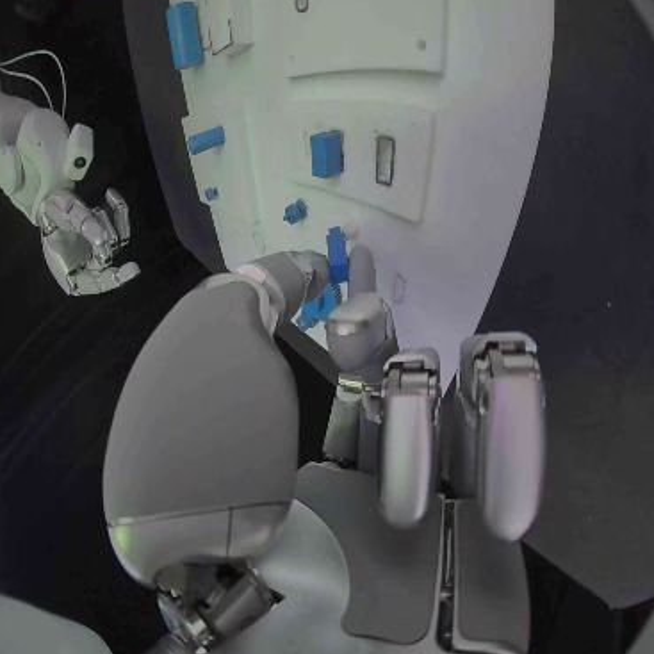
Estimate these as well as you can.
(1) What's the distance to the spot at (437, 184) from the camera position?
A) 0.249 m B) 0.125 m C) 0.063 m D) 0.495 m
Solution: B
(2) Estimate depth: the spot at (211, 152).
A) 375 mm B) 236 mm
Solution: B
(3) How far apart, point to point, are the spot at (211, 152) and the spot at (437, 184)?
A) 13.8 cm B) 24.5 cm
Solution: B
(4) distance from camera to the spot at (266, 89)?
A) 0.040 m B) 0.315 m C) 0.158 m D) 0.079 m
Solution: C
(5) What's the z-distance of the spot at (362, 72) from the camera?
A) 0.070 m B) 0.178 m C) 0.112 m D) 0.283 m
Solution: C
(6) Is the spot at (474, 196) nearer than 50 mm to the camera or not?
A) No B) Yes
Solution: A
